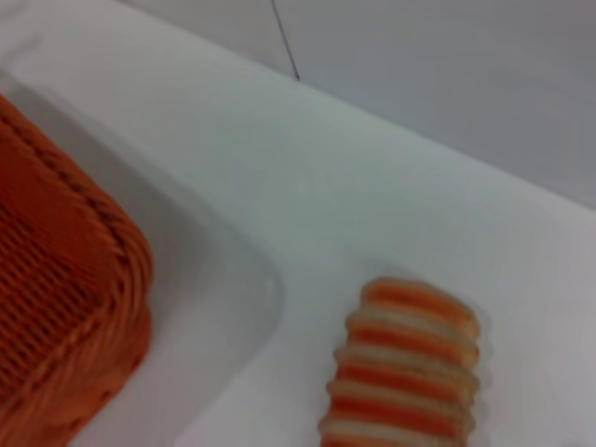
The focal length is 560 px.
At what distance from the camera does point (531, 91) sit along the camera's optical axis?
245 millimetres

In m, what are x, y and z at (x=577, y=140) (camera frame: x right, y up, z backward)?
(0.121, 0.037, -0.252)

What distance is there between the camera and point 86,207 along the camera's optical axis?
0.242 meters

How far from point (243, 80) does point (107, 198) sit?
0.555ft

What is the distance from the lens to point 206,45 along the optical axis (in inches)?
15.95

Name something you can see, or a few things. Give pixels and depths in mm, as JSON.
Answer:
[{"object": "loaf", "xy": [404, 368], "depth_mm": 244}]

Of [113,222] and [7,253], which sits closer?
[113,222]

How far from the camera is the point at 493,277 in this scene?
0.919ft

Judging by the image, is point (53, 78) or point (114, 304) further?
point (53, 78)

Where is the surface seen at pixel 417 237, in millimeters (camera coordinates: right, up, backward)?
(60, -7, -299)

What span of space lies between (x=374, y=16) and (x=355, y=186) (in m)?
0.093

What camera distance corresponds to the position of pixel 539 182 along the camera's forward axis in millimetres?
294

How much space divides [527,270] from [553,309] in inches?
0.87

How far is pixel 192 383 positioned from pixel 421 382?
116mm

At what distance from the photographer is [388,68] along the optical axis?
297 mm

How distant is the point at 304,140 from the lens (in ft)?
1.135

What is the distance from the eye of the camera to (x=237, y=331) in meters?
0.295

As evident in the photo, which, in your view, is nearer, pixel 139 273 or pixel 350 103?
pixel 139 273
